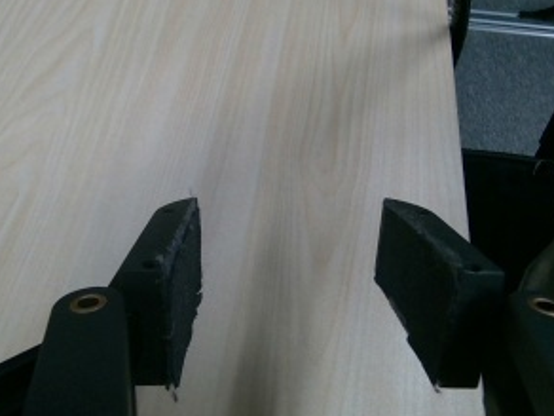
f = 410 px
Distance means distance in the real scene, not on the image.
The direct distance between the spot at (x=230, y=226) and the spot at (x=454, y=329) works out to 0.138 m.
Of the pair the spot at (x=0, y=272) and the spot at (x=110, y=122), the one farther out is the spot at (x=110, y=122).
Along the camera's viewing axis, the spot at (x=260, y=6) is 0.281 m out.
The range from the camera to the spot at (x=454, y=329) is 0.076 m.
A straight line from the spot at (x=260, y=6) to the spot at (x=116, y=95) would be 0.119 m long.
